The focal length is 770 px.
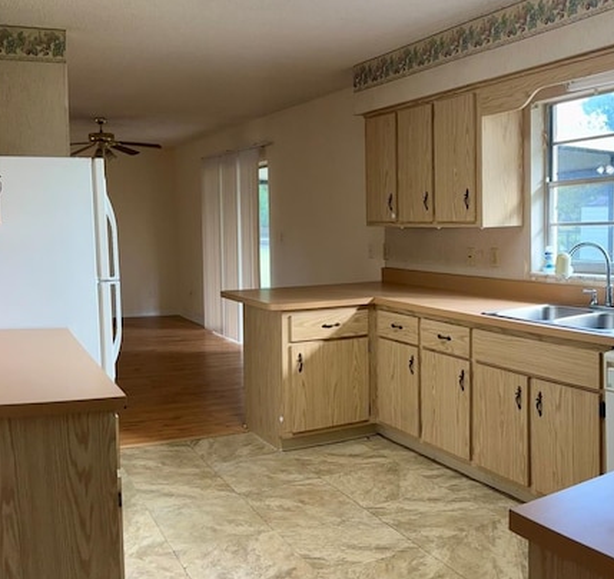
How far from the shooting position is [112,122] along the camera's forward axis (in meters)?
7.85

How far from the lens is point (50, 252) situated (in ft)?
11.9

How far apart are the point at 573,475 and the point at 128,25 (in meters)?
3.08

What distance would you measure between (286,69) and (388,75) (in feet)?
2.43

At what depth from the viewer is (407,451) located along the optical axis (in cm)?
410

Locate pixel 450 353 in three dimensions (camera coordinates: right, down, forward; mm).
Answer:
(689, 310, 3644)

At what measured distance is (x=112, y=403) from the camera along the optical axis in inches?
76.0

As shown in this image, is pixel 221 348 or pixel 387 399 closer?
pixel 387 399

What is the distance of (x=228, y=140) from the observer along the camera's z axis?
8180 millimetres

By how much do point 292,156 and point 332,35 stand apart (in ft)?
7.89

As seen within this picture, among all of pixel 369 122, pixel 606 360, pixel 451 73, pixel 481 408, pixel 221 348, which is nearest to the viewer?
pixel 606 360

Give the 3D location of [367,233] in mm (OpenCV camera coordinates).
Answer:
(431, -398, 5461)

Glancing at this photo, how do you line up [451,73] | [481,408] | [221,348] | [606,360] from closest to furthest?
[606,360] < [481,408] < [451,73] < [221,348]

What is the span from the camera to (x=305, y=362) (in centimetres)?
411

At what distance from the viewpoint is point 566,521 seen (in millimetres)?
1100

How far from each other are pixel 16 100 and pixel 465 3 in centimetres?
244

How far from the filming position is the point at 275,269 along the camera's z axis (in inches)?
279

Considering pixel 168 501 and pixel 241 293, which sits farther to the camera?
pixel 241 293

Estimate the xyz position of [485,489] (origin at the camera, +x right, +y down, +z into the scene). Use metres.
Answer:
(0.83, 0.93, 3.48)

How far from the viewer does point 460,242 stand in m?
4.46

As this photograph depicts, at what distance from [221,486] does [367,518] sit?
0.79 metres

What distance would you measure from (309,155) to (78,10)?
2.69m

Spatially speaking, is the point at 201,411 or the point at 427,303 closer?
the point at 427,303
